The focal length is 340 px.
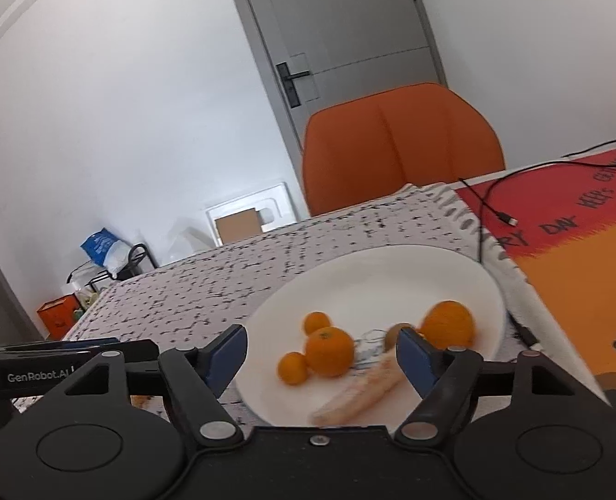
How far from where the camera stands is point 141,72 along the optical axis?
4.989ft

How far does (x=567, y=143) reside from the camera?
0.737 m

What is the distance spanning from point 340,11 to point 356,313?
162.7cm

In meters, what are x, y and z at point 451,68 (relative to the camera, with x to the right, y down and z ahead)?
(0.677, -0.869, 1.375)

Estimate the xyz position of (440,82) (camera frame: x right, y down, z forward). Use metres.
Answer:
(0.664, -0.852, 1.498)

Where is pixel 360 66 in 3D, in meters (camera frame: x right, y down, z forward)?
(0.251, -0.899, 1.495)

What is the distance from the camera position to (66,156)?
1.711 metres

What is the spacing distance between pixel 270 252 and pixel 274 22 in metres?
1.447

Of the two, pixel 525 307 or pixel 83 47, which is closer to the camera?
pixel 525 307

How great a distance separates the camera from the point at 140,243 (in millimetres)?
1952

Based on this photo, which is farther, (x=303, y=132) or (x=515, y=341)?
(x=303, y=132)

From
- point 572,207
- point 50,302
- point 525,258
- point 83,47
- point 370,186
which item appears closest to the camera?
point 525,258

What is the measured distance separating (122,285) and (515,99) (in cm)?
127.1

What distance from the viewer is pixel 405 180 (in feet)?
2.576

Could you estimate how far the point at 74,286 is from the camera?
181.3 cm

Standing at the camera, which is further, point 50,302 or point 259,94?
point 50,302

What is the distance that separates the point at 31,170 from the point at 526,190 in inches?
102.76

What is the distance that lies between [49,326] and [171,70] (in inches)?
82.60

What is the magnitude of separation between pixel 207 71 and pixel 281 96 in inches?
16.08

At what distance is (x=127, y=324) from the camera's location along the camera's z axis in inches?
17.54

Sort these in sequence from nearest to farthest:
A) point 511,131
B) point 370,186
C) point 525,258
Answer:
1. point 525,258
2. point 370,186
3. point 511,131

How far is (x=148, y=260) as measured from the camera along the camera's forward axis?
76.66 inches

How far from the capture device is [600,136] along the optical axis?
1.902ft
